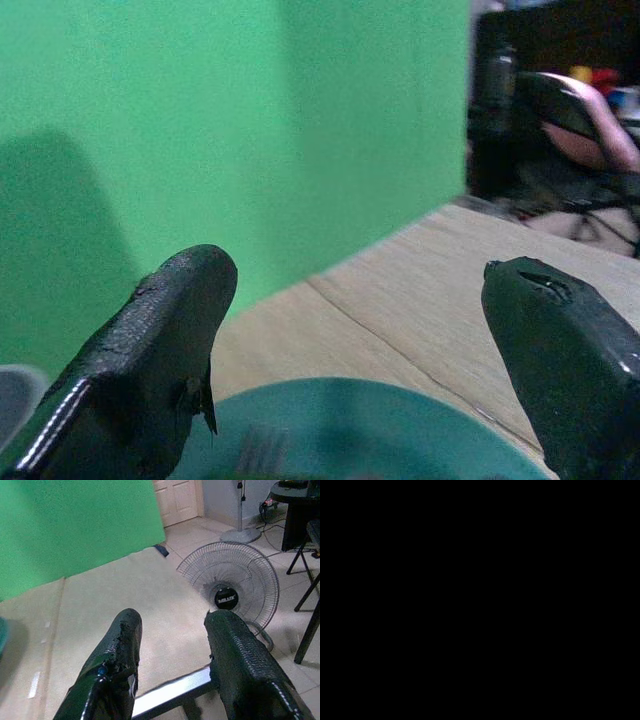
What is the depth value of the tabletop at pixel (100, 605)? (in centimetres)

33.0 centimeters, roughly.

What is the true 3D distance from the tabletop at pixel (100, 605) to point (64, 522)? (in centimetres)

Roughly 19.5 centimeters in a straight line.

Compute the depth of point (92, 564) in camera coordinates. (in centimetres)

45.4 centimeters.

